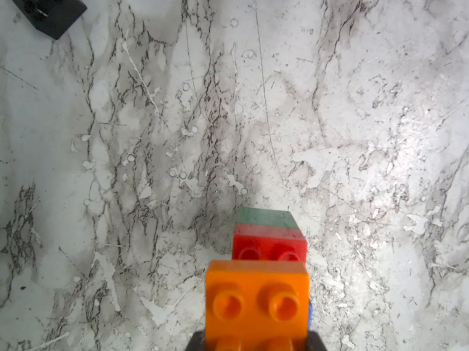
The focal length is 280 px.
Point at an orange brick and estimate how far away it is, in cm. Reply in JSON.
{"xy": [256, 312], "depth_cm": 7.9}
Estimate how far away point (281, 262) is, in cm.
8.6
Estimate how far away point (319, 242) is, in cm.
21.1
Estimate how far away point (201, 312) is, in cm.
21.6
